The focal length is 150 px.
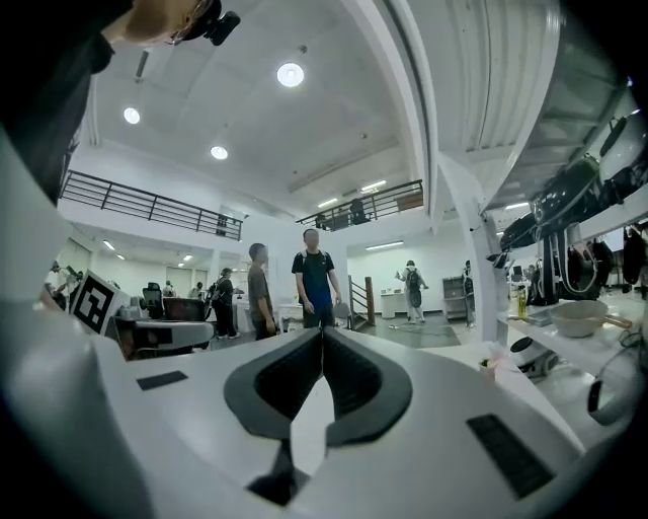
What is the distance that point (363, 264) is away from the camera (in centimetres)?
517.7

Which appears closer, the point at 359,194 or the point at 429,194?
the point at 429,194

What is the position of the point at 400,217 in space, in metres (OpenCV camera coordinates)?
(1.970, -1.022, 3.683)

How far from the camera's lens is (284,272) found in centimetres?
337.9

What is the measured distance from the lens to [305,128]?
378.4cm

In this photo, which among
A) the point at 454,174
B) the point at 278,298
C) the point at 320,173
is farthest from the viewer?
the point at 320,173

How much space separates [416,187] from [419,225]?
120.8cm

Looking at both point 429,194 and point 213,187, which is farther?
point 213,187

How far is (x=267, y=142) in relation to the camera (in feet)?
13.340

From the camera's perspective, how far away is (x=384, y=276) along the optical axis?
4.787m

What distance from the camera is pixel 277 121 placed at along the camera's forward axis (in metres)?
3.423

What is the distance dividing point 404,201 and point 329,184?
154.35 inches

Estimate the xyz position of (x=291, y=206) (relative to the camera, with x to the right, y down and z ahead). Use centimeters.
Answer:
(-177.5, -269.0, 784.7)

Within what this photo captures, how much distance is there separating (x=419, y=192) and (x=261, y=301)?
4226mm

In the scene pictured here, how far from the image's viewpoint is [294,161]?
504.6 centimetres

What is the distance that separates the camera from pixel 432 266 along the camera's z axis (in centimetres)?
407.0

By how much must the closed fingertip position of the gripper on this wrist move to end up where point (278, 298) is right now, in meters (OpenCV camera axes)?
(-1.024, 0.892, 3.229)

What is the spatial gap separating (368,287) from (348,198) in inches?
197.55

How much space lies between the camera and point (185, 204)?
12.045ft

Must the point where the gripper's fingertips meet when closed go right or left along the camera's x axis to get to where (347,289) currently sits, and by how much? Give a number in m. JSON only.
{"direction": "right", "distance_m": 0.420}

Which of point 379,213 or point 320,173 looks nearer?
point 379,213

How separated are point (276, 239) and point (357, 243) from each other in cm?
253.7

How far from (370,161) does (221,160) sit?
552.3cm

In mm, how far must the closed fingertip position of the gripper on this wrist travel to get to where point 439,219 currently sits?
3863

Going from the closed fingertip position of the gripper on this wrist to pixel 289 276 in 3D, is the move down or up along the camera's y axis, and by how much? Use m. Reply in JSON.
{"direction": "down", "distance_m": 0.370}

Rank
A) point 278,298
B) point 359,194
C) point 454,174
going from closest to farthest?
point 454,174 → point 278,298 → point 359,194

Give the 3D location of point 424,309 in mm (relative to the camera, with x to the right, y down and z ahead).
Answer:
(3058, 1613, 4067)
